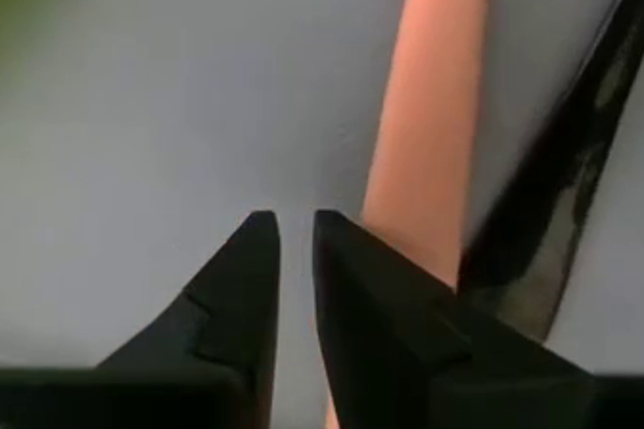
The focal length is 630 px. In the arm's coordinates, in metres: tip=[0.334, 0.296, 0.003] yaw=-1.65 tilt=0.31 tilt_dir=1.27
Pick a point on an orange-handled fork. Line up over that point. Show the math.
Orange-handled fork: pixel (436, 71)
Spot straight below the gripper: (307, 221)
Gap right in the picture ~ 0.021 m
Gap up in the picture ~ 0.032 m
Picture right, in the arm's axes = (cos(yaw), sin(yaw)) = (cos(-1.65), sin(-1.65)) = (-0.079, -0.997)
Picture up, in the arm's axes = (-sin(yaw), cos(yaw)) = (0.997, -0.079)
Move = gap right * picture right + gap up * picture up = 0.021 * (-0.079, -0.997) + 0.032 * (0.997, -0.079) = (0.030, -0.023) m
New position = tip + move = (0.334, 0.296) + (0.030, -0.023) = (0.364, 0.273) m
Distance to move = sqrt(0.030**2 + (-0.023)**2) = 0.038 m
Already lined up (within 0.02 m)? 0.038 >= 0.02, so no
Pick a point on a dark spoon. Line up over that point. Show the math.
Dark spoon: pixel (623, 33)
Spot straight below the gripper: (307, 221)
Gap right in the picture ~ 0.046 m
Gap up in the picture ~ 0.036 m
Picture right, in the arm's axes = (cos(yaw), sin(yaw)) = (cos(-1.65), sin(-1.65)) = (-0.079, -0.997)
Picture up, in the arm's axes = (-sin(yaw), cos(yaw)) = (0.997, -0.079)
Move = gap right * picture right + gap up * picture up = 0.046 * (-0.079, -0.997) + 0.036 * (0.997, -0.079) = (0.032, -0.049) m
New position = tip + move = (0.334, 0.296) + (0.032, -0.049) = (0.366, 0.247) m
Distance to move = sqrt(0.032**2 + (-0.049)**2) = 0.059 m
Already lined up (within 0.02 m)? 0.059 >= 0.02, so no
